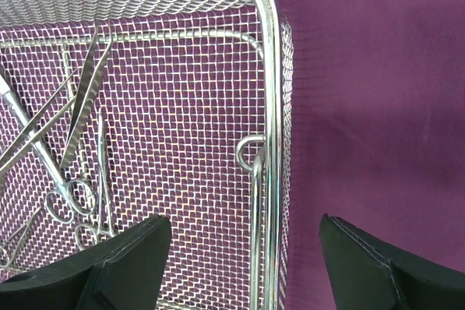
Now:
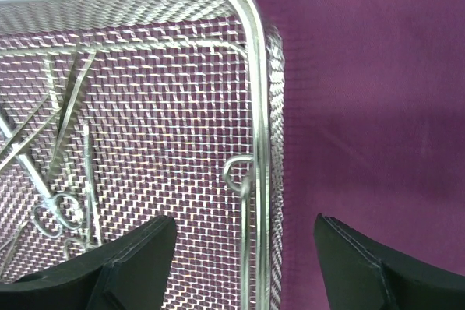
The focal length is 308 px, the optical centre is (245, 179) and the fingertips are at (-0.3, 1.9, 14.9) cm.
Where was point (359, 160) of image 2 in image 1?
[363, 146]
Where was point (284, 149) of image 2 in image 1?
[292, 136]
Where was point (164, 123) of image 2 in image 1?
[176, 111]
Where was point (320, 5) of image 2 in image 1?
out of view
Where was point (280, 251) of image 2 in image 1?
[287, 236]
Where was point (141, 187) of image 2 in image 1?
[152, 173]
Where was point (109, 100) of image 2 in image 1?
[122, 89]
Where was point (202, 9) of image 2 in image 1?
out of view
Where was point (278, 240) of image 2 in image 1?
[286, 223]
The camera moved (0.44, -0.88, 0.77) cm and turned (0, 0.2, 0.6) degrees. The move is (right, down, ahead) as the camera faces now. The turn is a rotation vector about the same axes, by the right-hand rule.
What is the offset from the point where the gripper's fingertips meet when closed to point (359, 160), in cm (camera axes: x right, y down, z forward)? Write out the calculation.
In image 1: (363, 146)
Lens distortion: small
Corrected for the turn = (363, 146) rotated by (0, -0.2, -0.6) degrees = (361, 145)
Parallax in y = 145 - 160 = -15 px
Pixels from centre = 145 - 179 = -34 px
Depth = (focal length * move down - pixels from centre * move ahead) / parallax = (308 * (-0.88) - (-34) * 0.77) / (-15) = (-271.04 - (-26.18)) / (-15) = -244.86 / (-15) = 16.3 cm
Right of the camera = (x - centre x) * depth / focal length = (359 - 245) * 16.3 / 308 = 6.0 cm
Down from the camera = (y - centre y) * depth / focal length = (160 - 179) * 16.3 / 308 = -1.0 cm
Offset = (right, down, depth) - fingertips = (6.0, -1.0, 16.3) - (-0.3, 1.9, 14.9) = (6.3, -2.9, 1.4) cm
Would the fingertips close on that exact spot? no
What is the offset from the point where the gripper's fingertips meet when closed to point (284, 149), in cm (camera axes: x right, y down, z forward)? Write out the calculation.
In image 1: (292, 136)
Lens distortion: small
Corrected for the turn = (292, 136) rotated by (0, -0.2, -0.6) degrees = (290, 136)
Parallax in y = 136 - 149 = -13 px
Pixels from centre = 136 - 179 = -43 px
Depth = (focal length * move down - pixels from centre * move ahead) / parallax = (308 * (-0.88) - (-43) * 0.77) / (-13) = (-271.04 - (-33.11)) / (-13) = -237.93 / (-13) = 18.3 cm
Right of the camera = (x - centre x) * depth / focal length = (284 - 245) * 18.3 / 308 = 2.3 cm
Down from the camera = (y - centre y) * depth / focal length = (149 - 179) * 18.3 / 308 = -1.8 cm
Offset = (right, down, depth) - fingertips = (2.3, -1.8, 18.3) - (-0.3, 1.9, 14.9) = (2.6, -3.7, 3.4) cm
Would the fingertips close on that exact spot? no
